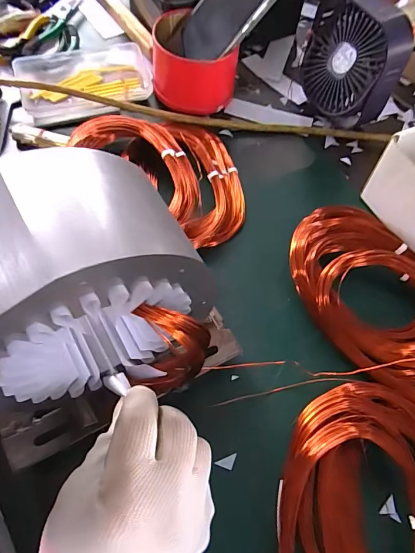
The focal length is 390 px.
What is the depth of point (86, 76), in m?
0.473
